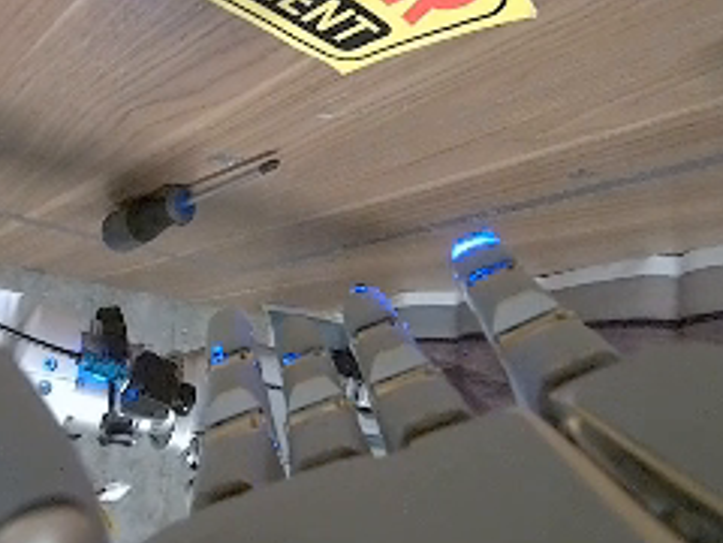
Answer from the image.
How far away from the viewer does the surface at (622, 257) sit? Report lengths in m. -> Maybe 0.677m.
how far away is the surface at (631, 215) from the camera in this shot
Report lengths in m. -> That's 0.559m.
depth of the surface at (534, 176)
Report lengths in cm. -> Roughly 48.5cm.
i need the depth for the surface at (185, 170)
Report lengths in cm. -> Looks like 47.1cm.
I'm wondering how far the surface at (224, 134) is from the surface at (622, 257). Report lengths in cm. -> About 41.6cm.
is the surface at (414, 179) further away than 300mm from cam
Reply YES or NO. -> YES.
